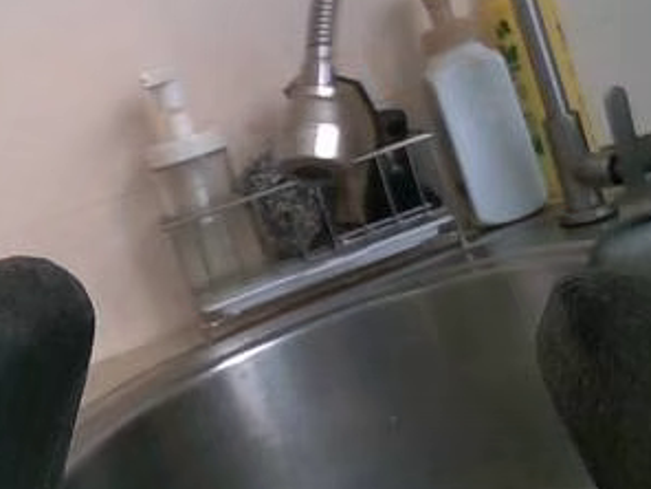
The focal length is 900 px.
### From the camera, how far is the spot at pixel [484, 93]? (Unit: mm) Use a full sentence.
Seen from the camera, the spot at pixel [484, 93] lies at a depth of 623 millimeters.

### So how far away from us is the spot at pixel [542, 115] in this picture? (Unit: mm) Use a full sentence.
The distance between the lens and the spot at pixel [542, 115] is 644 millimeters.

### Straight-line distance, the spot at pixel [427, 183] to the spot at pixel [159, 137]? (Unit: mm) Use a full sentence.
A string stretched from the spot at pixel [427, 183] to the spot at pixel [159, 137] would measure 189 millimeters.

